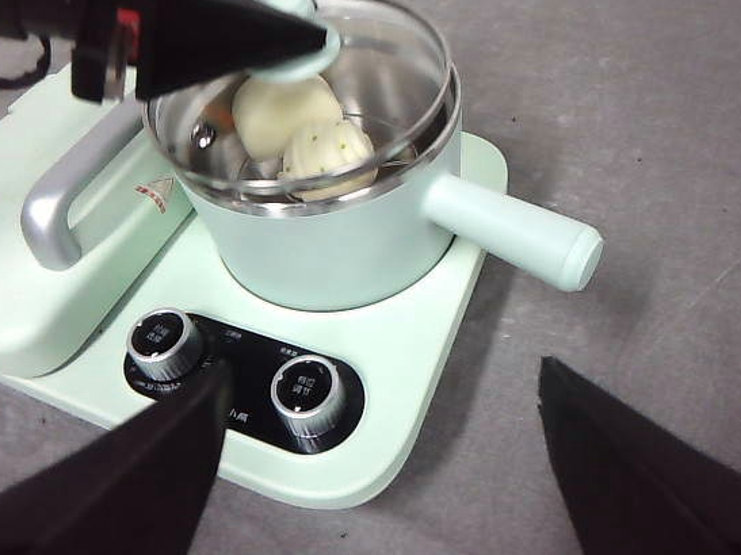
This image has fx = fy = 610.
Is the steel handle seen at 53,215 less than 10 centimetres from the gripper's fingertips? Reply YES or NO. Answer: NO
What forward advance puts the fingertips level with the small steamer seen at 332,251? Roughly is fine. Answer: 17 centimetres
In which direction and by how much should the end effector translate sideways to align with the smooth cream bun seen at 270,114? Roughly is fine. Answer: left 6 centimetres
37 centimetres forward along the gripper axis — would that still leave it short of the smooth cream bun seen at 270,114? Reply YES or NO. Answer: NO
